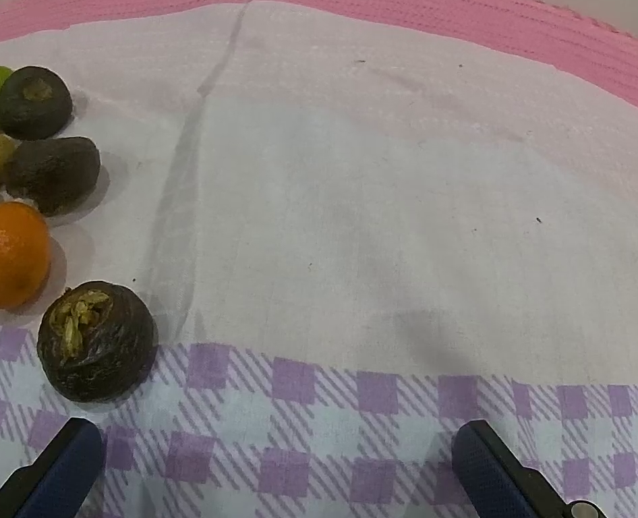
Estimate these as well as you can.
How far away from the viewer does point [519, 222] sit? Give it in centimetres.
About 16.0 centimetres from the camera.
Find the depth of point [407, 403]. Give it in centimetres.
That's 11.5 centimetres.
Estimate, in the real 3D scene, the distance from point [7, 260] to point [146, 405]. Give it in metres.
They're about 0.064 metres apart.
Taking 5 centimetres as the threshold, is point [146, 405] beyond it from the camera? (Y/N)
Y.
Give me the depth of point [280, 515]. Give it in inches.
Its depth is about 3.7 inches.
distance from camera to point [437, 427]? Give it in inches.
I'd estimate 4.4 inches.
